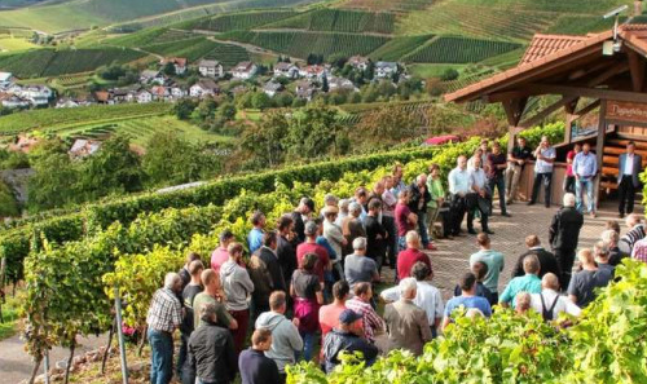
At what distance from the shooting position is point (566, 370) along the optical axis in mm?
4932

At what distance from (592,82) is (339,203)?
7.83 metres

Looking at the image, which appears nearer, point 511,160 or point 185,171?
point 511,160

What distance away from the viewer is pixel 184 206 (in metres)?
29.1

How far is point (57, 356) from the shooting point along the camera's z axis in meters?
14.1

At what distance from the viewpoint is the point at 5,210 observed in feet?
227

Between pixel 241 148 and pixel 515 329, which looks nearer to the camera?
pixel 515 329

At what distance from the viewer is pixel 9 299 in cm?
2456

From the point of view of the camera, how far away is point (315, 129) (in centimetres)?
6372

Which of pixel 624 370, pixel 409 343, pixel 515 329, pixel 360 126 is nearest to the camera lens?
pixel 624 370

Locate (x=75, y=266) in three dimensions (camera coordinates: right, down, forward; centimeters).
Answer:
(-286, 87, 1001)

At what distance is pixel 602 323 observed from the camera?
15.2 feet

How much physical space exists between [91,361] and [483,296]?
5.84 meters

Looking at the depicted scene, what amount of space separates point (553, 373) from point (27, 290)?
6.80m

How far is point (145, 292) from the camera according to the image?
32.6ft

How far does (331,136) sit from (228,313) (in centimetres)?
5544

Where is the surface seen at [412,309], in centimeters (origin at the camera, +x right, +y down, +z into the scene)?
(79, 105, 780)

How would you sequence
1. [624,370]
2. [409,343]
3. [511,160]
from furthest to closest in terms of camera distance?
[511,160] → [409,343] → [624,370]

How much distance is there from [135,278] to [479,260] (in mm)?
3856

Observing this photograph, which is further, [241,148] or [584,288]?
[241,148]

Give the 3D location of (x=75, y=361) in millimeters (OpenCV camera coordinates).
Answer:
(-3451, 2360, 12030)

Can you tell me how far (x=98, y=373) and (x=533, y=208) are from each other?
995 centimetres

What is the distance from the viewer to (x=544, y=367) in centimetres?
495
